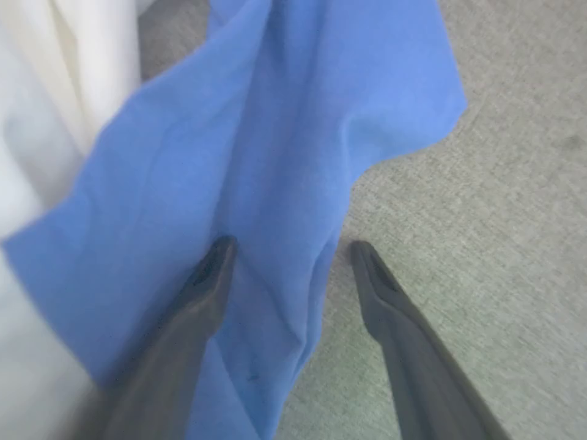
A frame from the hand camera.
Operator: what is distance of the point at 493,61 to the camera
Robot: 3.8 in
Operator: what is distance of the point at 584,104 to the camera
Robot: 3.7 in
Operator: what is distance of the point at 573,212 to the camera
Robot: 3.8 in
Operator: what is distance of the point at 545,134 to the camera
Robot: 3.7 in
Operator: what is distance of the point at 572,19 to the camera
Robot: 3.7 in
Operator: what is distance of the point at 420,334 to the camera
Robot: 2.8 in
